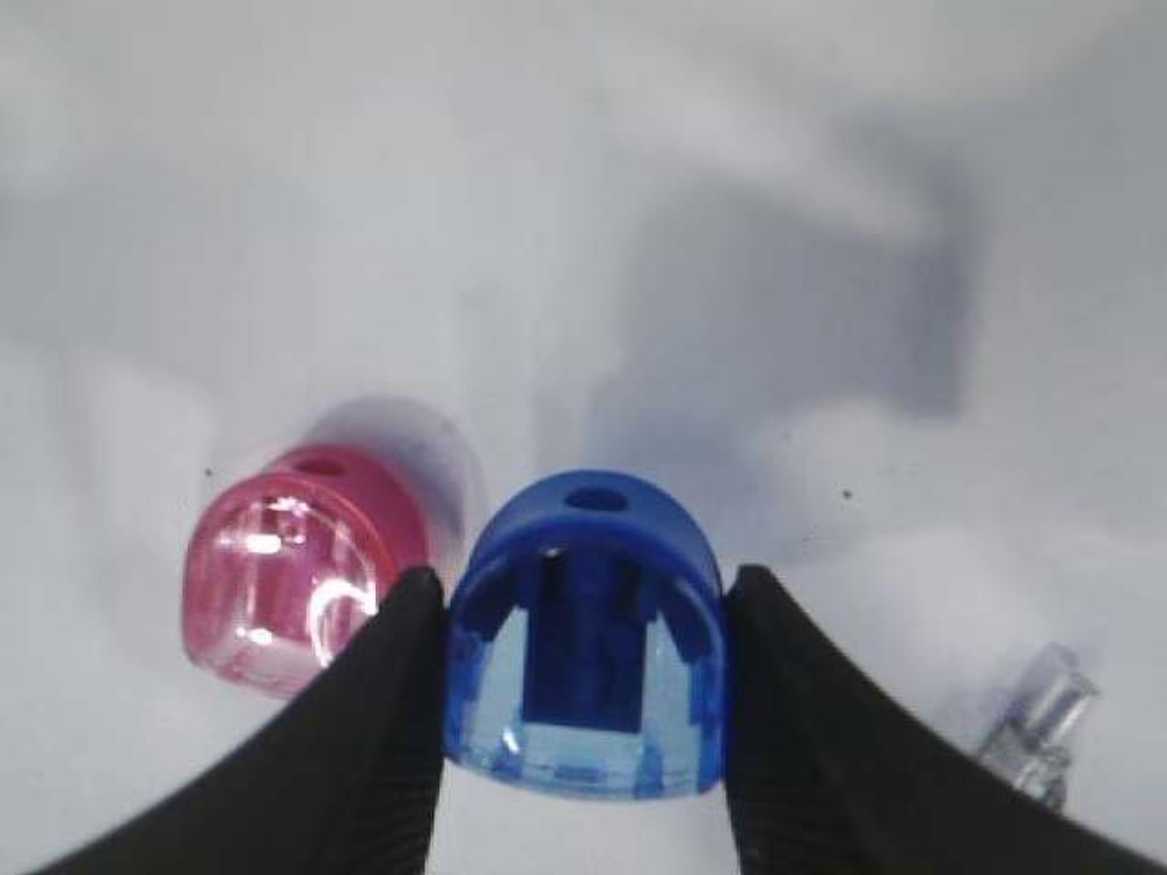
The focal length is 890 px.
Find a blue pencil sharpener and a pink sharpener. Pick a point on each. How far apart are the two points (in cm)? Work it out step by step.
Blue pencil sharpener: at (588, 638), depth ≈ 10.3 cm
Pink sharpener: at (301, 584), depth ≈ 14.2 cm
Offset in the image plane ≈ 4.5 cm
Depth offset = 14.2 - 10.3 = 3.9 cm
Distance = √(offset in the image plane² + depth offset²) = √(4.5² + 3.9²) = 6.0 cm
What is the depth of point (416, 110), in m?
0.138
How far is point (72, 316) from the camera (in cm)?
15.4
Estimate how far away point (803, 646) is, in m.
0.094
